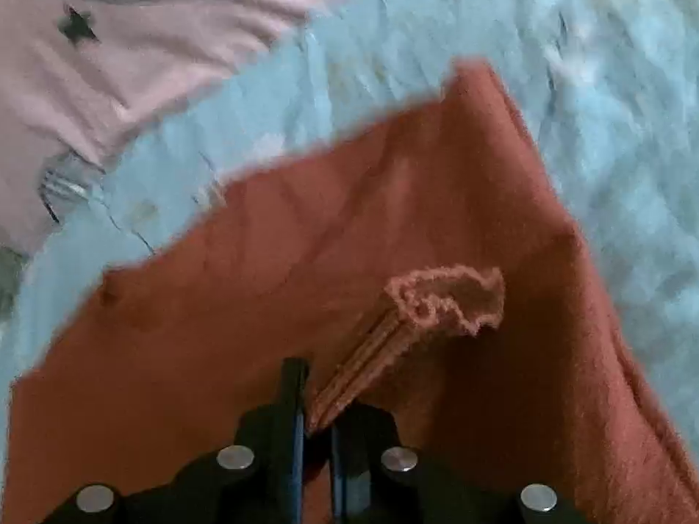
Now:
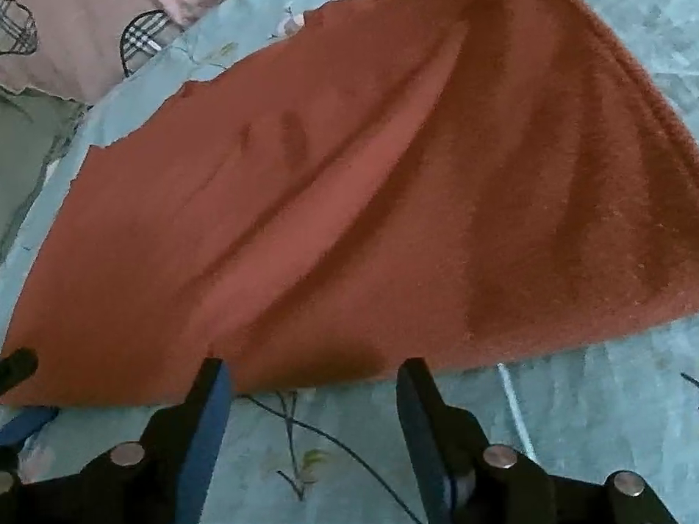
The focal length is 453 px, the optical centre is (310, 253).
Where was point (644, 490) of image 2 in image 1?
on the gripper
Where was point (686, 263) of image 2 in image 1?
moved
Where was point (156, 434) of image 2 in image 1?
on the gripper
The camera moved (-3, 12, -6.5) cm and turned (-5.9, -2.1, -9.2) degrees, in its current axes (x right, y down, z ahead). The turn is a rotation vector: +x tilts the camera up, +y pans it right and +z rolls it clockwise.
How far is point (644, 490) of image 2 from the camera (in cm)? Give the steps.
Match in image 1: it moves with the camera, so can't triangulate
Estimated depth ≈ 5.9 cm
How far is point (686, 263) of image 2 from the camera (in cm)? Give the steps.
Match in image 1: it moved, so can't triangulate
Estimated depth ≈ 9.2 cm
